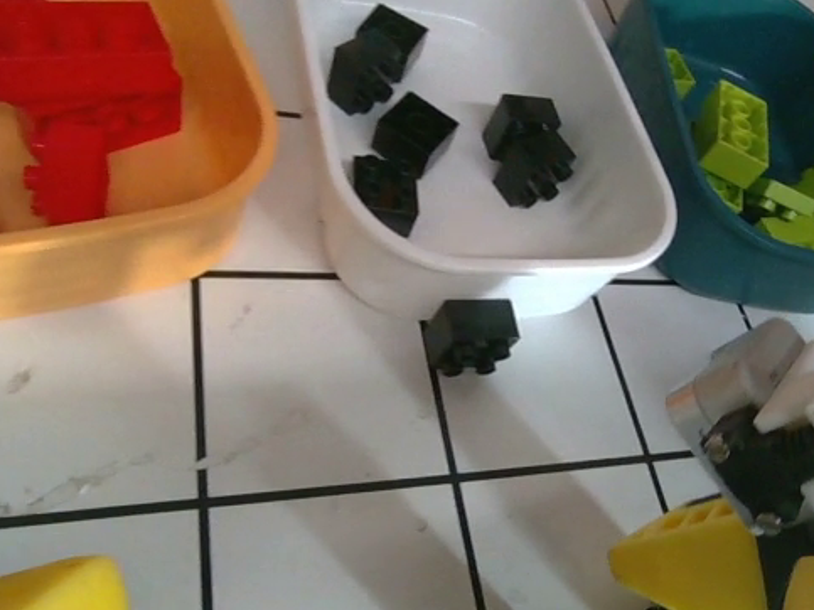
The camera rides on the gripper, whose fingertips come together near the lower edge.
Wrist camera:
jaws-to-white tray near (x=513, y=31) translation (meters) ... 0.04 to the right, 0.07 up, 0.39 forward
